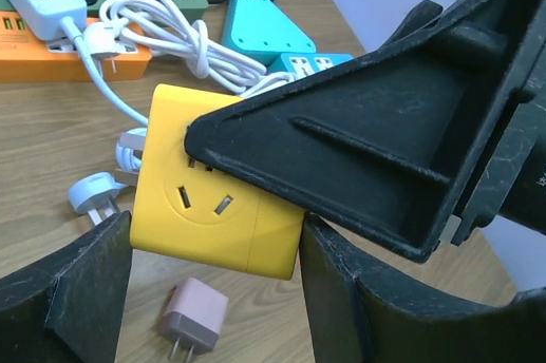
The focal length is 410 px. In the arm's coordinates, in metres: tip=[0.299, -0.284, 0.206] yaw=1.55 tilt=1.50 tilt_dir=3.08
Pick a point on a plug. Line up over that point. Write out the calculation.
Plug: at (191, 323)
Going straight down, the gripper lands at: (216, 221)
Gap right in the picture ≈ 0.070 m (measured in the arm's xy plane; from this camera angle, the point appears left of the landing spot)
Gap up in the picture ≈ 0.011 m (measured in the arm's xy plane; from this camera angle, the point appears below the landing spot)
Picture right, in the arm's axes = (cos(yaw), sin(yaw)) = (cos(1.55), sin(1.55)) = (0.021, 1.000)
Picture up, in the arm's axes = (-sin(yaw), cos(yaw)) = (-1.000, 0.021)
Move = gap right * picture right + gap up * picture up = 0.070 * (0.021, 1.000) + 0.011 * (-1.000, 0.021) = (-0.010, 0.070) m
Goal = tip + move = (0.299, -0.284) + (-0.010, 0.070) = (0.289, -0.214) m
Length of the move = sqrt((-0.010)^2 + 0.070^2) = 0.071 m
Lined up already (within 0.02 m)? 0.071 >= 0.02, so no
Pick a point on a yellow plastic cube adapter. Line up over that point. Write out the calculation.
Yellow plastic cube adapter: at (199, 213)
Going straight down, the gripper lands at: (216, 221)
Gap right in the picture ≈ -0.011 m
Gap up in the picture ≈ -0.004 m
Picture right, in the arm's axes = (cos(yaw), sin(yaw)) = (cos(1.55), sin(1.55)) = (0.021, 1.000)
Picture up, in the arm's axes = (-sin(yaw), cos(yaw)) = (-1.000, 0.021)
Move = gap right * picture right + gap up * picture up = -0.011 * (0.021, 1.000) + (-0.004) * (-1.000, 0.021) = (0.004, -0.011) m
Goal = tip + move = (0.299, -0.284) + (0.004, -0.011) = (0.303, -0.295) m
Length of the move = sqrt(0.004^2 + (-0.011)^2) = 0.012 m
Lined up already (within 0.02 m)? 0.012 < 0.02, so yes
